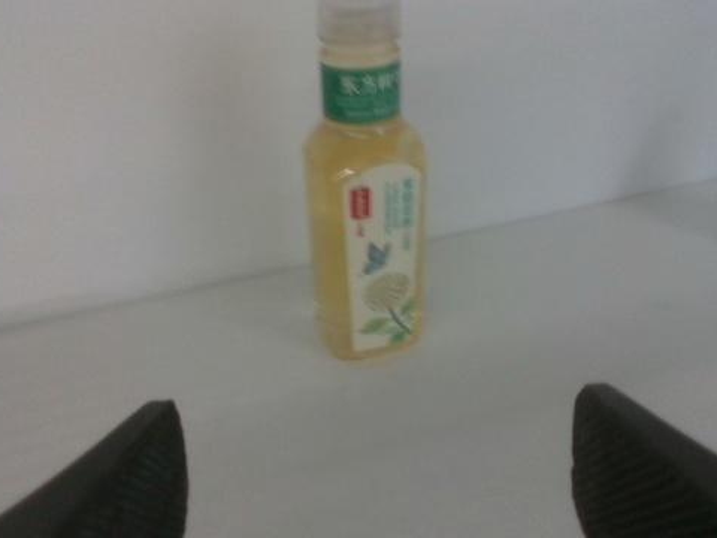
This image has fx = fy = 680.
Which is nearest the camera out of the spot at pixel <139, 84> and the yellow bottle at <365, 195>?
the yellow bottle at <365, 195>
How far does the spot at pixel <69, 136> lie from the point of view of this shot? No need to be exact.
around 41 cm
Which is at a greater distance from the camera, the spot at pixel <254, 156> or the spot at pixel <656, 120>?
the spot at pixel <656, 120>
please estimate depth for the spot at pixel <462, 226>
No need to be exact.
around 54 cm
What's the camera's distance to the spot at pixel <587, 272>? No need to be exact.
around 49 cm
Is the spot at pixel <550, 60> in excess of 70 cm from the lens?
no
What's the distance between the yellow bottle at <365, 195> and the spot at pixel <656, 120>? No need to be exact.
around 32 cm
